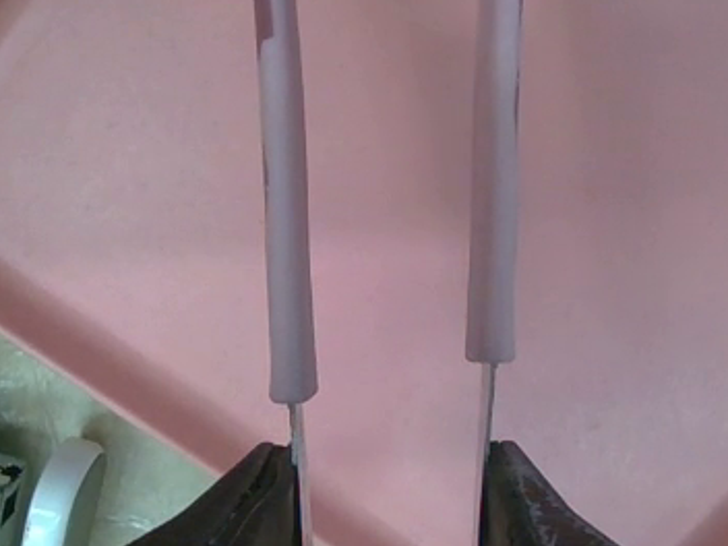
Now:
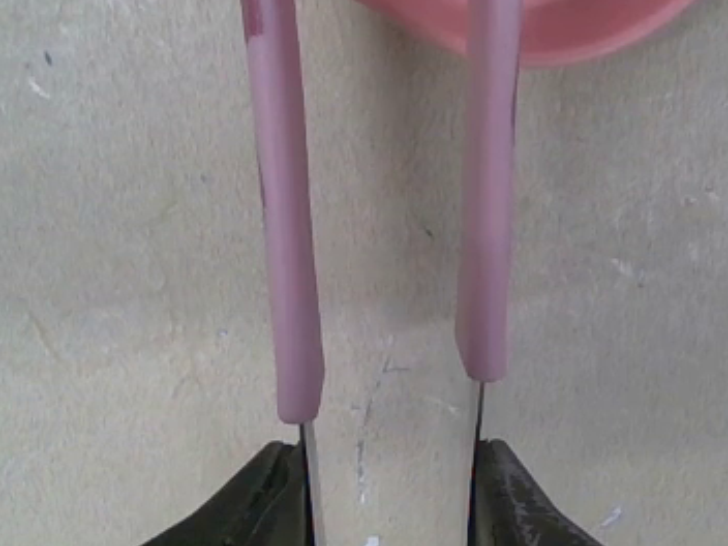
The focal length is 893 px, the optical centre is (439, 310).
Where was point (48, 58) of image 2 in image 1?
out of view
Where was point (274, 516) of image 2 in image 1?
on the gripper
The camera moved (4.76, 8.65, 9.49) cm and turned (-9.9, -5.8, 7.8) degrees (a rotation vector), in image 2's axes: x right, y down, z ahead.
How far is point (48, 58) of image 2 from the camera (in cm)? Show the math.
Same point in image 1: out of view, so can't triangulate
Depth by eye ≈ 15.2 cm
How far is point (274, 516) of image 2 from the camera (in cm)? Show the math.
Same point in image 1: it moves with the camera, so can't triangulate
Depth by eye ≈ 10.6 cm
